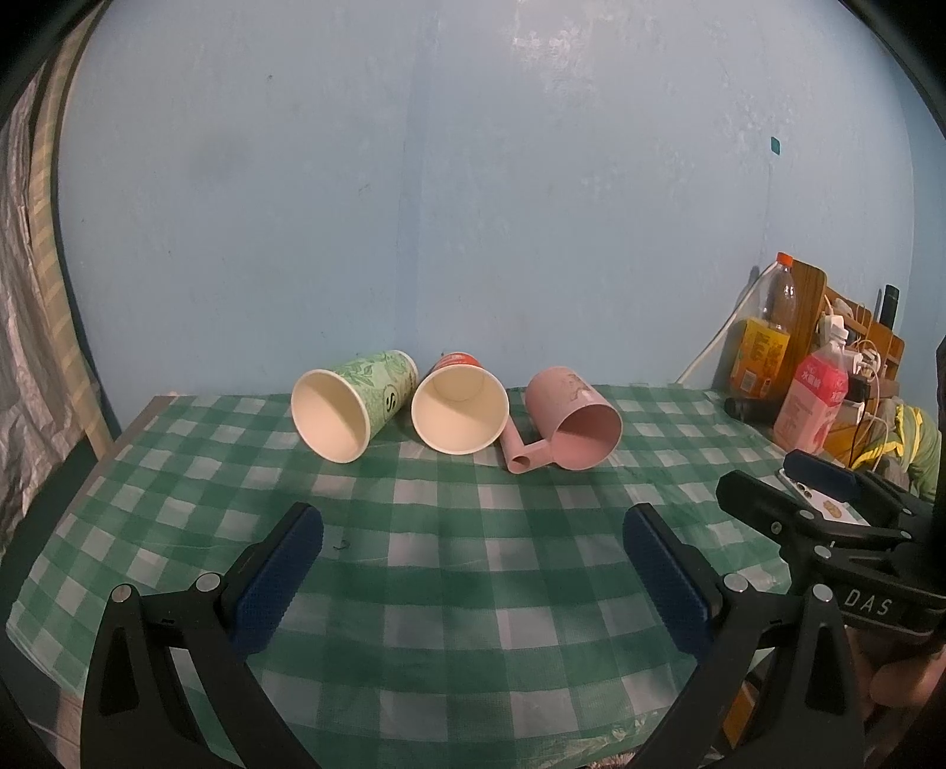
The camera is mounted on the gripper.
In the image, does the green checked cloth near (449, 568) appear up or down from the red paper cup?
Down
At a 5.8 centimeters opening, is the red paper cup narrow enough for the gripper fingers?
No
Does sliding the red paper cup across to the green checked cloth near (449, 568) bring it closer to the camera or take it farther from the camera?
Closer
